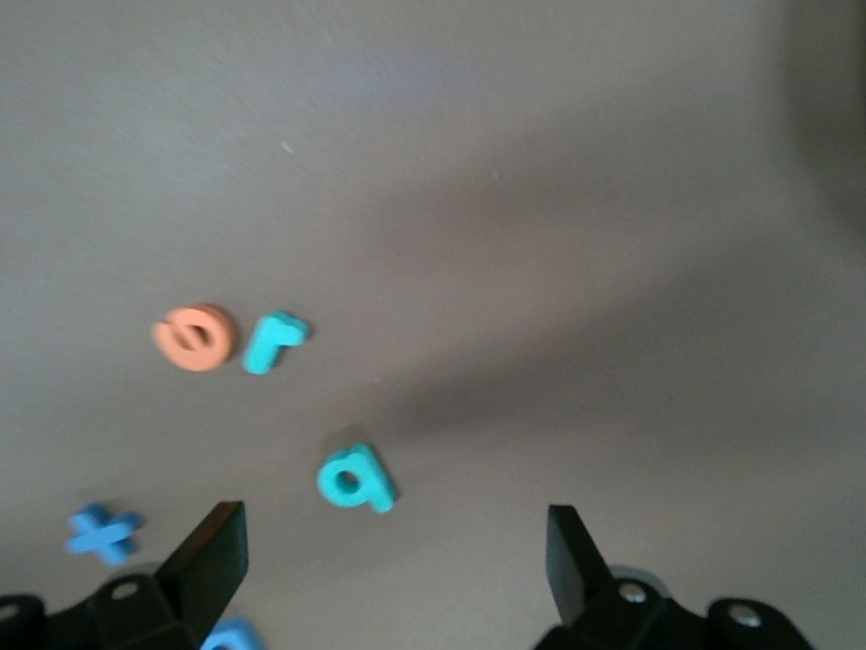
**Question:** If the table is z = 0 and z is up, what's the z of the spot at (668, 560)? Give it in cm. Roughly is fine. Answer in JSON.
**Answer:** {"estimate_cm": 0}

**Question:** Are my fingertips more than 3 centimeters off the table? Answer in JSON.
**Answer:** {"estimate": true}

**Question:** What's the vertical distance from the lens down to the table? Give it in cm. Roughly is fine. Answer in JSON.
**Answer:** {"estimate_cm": 19}

